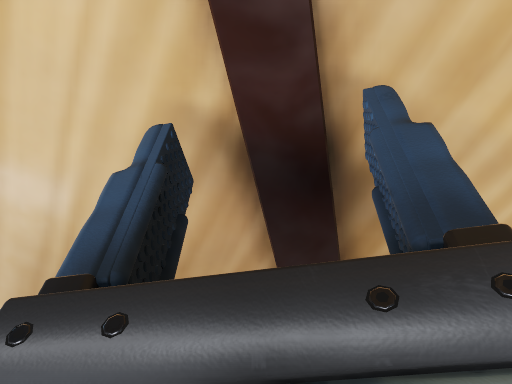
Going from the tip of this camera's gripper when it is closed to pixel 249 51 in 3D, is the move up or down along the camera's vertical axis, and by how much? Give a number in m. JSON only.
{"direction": "up", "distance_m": 0.039}

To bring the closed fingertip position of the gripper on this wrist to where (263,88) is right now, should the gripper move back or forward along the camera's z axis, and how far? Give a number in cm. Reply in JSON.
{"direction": "forward", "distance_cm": 2.7}

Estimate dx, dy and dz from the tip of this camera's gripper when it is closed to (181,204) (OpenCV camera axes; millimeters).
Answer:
(-33, 25, -7)

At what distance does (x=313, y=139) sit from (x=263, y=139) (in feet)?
0.080

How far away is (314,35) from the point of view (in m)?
0.165

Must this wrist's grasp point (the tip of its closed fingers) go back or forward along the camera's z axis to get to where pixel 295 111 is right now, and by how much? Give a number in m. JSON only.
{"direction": "forward", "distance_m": 0.033}

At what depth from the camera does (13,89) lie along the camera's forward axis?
196 mm

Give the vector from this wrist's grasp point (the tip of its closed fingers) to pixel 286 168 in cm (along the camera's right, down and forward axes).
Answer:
(1.0, 0.8, 5.3)

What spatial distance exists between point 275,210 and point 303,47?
0.297 ft

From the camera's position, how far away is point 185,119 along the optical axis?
0.203 meters

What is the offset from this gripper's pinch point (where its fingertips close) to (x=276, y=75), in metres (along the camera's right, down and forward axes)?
(0.003, -0.031, 0.023)

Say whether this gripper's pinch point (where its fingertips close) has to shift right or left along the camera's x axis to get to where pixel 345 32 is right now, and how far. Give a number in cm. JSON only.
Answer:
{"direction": "right", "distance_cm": 3.3}

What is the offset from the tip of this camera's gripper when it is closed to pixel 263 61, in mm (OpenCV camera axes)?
(-2, -36, 19)

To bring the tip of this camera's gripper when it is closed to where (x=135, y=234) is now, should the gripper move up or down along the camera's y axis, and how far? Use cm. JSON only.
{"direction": "down", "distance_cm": 3.1}

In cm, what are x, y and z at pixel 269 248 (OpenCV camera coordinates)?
(0.9, 3.7, 25.9)

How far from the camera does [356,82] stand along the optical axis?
0.618 ft

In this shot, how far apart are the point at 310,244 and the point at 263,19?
0.428 ft

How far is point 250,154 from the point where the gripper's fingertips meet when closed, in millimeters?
50

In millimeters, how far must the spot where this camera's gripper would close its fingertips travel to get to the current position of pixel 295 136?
44

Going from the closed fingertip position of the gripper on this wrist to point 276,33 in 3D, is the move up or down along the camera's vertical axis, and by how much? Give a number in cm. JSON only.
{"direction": "up", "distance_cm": 4.5}
